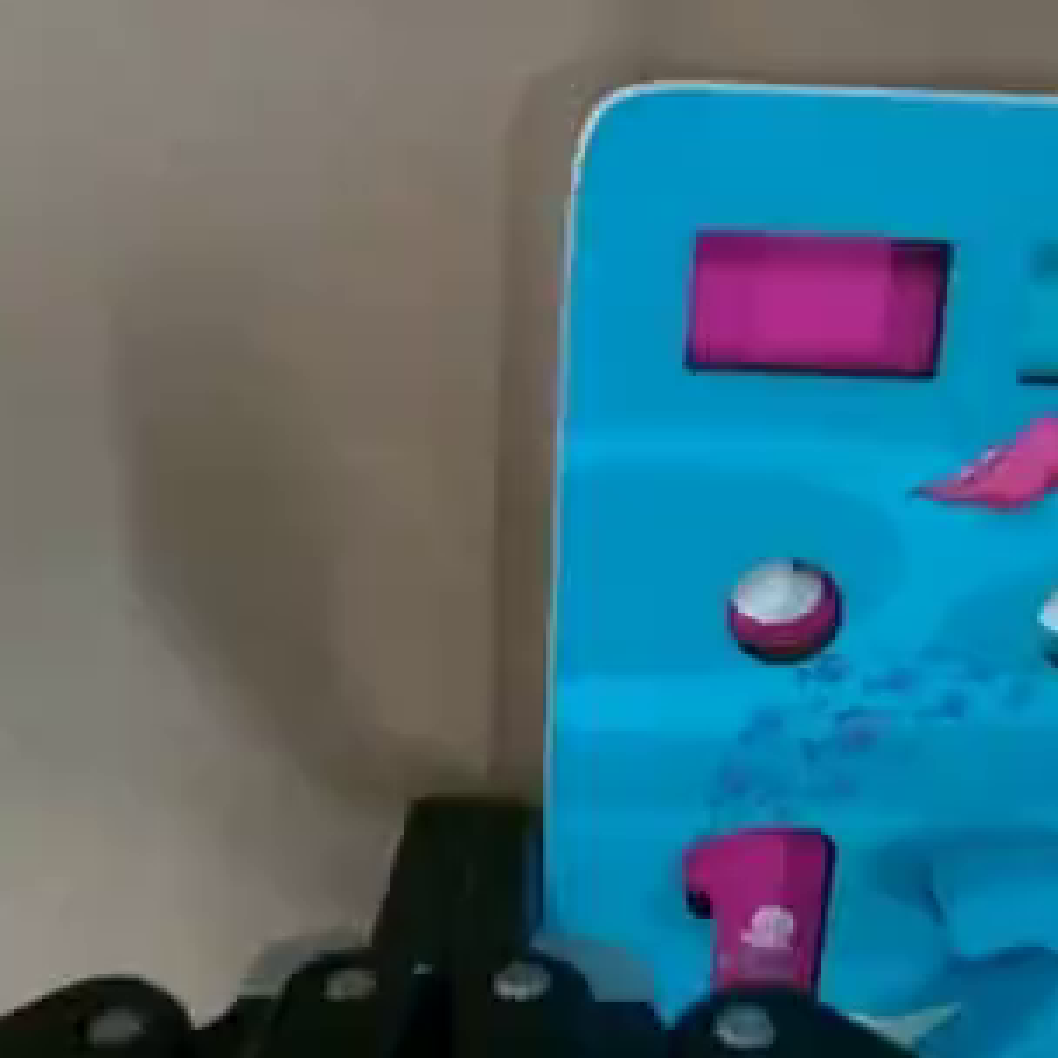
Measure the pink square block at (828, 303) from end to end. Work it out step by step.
True span ≈ 2.4 cm
Edges: (694, 298), (941, 308)
Span in the image = sqrt((941 - 694)^2 + (308 - 298)^2) = 247 px
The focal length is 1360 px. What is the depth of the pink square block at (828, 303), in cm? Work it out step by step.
Depth = focal length * true span / span in the image = 1360 * 2.4 / 247 = 13.2 cm
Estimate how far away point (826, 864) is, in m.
0.145
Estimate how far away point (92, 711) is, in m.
0.154
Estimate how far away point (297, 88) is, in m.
0.132
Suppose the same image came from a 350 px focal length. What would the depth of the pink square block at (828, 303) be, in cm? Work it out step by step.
Depth = focal length * true span / span in the image = 350 * 2.4 / 247 = 3.4 cm
